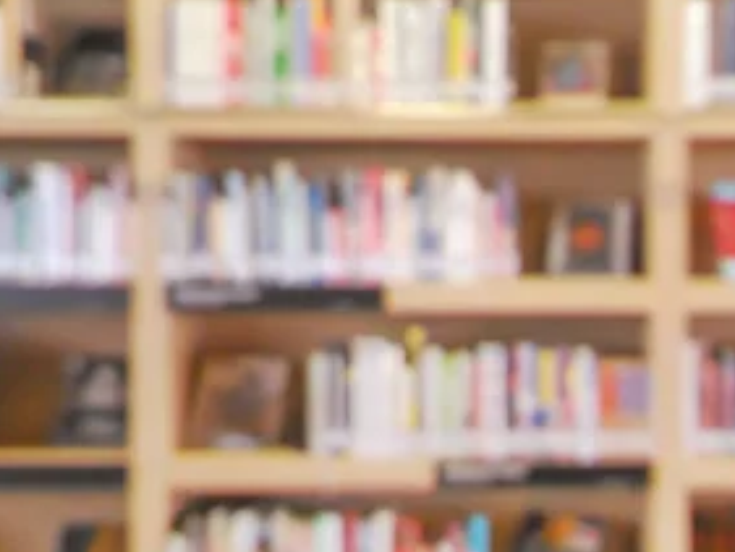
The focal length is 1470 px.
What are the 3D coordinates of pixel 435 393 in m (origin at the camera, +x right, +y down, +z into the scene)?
(0.15, 0.27, 3.34)

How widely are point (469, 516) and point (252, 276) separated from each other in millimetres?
831

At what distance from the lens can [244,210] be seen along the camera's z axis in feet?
11.1

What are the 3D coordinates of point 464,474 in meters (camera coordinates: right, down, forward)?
(0.22, 0.45, 3.30)

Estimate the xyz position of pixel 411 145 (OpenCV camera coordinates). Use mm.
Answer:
(112, -327, 3693)

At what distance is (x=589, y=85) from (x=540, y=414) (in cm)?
80

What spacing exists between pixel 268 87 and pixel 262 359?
667 mm

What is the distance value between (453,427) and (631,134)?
0.77 meters

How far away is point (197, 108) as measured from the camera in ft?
11.0

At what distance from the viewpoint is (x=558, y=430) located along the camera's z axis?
10.9 ft

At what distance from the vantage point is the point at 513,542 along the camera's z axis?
12.0 ft

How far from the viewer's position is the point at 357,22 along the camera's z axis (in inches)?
132

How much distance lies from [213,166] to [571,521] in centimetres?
124

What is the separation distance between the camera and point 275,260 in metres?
3.37

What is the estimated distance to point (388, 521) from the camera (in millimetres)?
3327

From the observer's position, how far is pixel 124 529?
3.66 m

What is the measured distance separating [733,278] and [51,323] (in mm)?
1697

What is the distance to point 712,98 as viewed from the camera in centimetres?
329
